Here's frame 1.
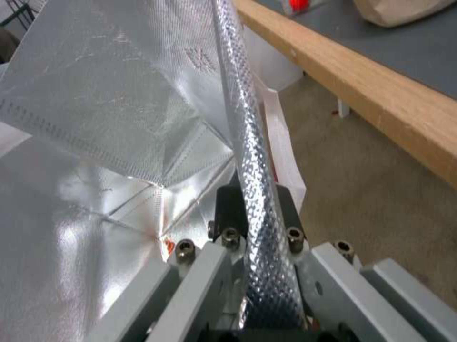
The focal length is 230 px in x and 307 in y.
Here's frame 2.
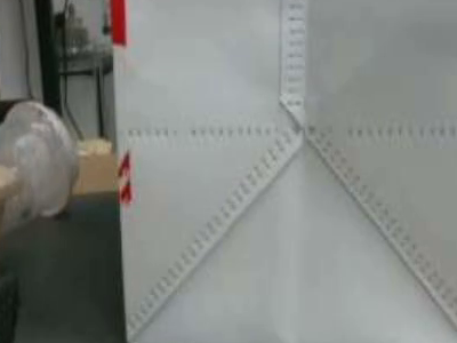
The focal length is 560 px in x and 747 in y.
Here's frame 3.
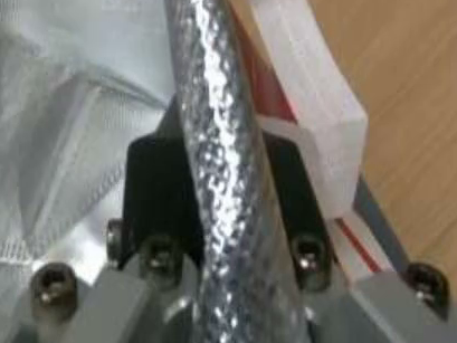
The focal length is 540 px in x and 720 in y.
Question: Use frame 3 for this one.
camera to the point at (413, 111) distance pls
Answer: 38.8 cm.

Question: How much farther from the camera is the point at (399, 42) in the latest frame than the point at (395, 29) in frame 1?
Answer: 15.5 cm.

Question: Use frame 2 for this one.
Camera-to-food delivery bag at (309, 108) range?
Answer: 26.5 cm.

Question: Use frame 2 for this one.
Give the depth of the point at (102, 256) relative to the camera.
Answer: 44.1 cm.

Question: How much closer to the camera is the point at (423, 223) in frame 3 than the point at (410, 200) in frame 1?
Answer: 52.5 cm.

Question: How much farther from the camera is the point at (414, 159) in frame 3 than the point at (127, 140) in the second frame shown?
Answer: 9.8 cm.

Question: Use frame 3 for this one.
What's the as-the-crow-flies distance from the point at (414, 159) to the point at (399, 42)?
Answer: 7.9 cm.

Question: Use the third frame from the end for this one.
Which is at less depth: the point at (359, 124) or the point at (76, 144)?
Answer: The point at (76, 144).

